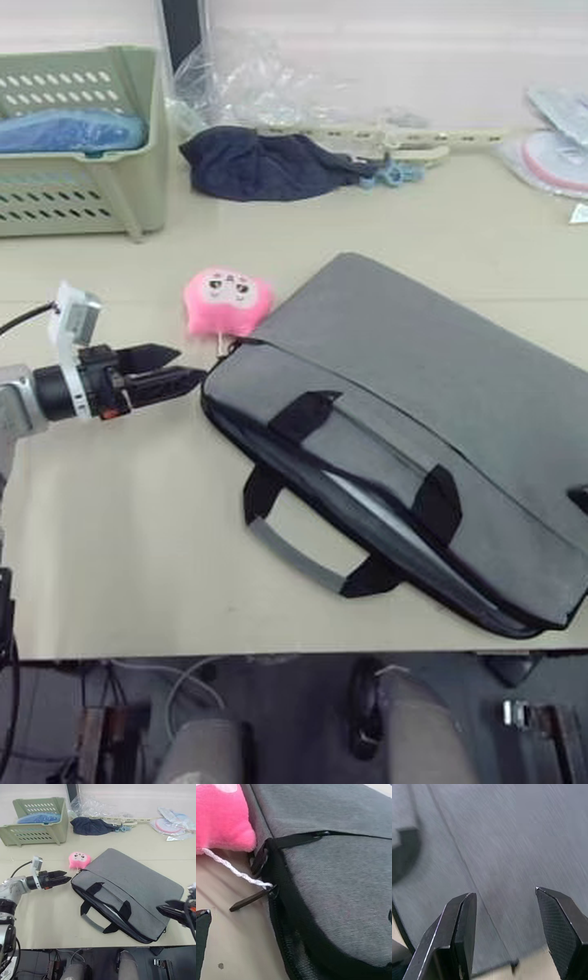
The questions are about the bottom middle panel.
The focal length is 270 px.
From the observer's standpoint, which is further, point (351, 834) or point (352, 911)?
point (351, 834)

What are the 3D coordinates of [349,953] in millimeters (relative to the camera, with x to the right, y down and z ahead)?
(25, 33, 124)

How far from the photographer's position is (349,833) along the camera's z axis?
19.2cm

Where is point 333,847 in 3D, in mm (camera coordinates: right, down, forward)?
(24, -22, 173)

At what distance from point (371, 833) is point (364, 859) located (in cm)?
3.8

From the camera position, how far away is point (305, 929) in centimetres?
13.6

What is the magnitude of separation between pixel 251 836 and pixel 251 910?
5.3cm

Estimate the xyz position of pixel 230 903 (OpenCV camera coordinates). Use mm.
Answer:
(-35, 12, 145)

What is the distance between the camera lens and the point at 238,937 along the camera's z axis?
134mm

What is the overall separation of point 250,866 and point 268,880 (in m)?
0.021

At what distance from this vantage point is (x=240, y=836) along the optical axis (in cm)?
17.1

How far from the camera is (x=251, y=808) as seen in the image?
7.66 inches

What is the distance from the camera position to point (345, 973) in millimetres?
128

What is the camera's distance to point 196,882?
5.71 inches

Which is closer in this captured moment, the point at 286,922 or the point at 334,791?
the point at 286,922

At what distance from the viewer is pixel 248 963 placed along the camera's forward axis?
0.127 m

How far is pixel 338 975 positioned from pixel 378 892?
0.053 m

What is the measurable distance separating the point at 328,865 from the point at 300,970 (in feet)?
0.202

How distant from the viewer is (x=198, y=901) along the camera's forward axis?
13.8cm

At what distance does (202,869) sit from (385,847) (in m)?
0.126

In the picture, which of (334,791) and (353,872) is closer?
(353,872)
